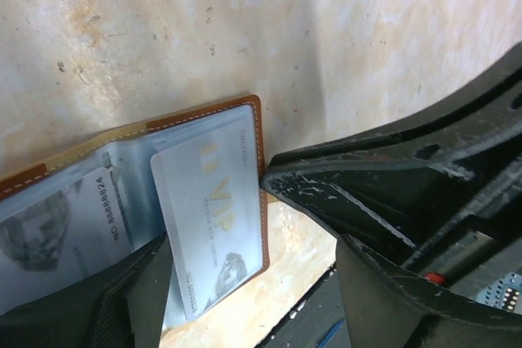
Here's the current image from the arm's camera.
Relative to where the hand is now, is the white credit card at pixel 205,169 left or right?
left
How far must you still advance to be level with the white credit card at pixel 205,169? Answer in cm. Number only.
2.5
